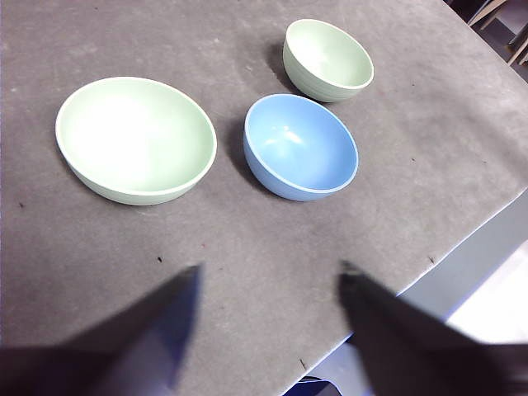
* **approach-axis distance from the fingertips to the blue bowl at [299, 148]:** 35.6 centimetres
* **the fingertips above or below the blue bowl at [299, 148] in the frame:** below
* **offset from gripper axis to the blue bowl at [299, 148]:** right by 3.8 centimetres, down by 3.5 centimetres
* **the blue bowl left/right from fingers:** right by 3.8 centimetres
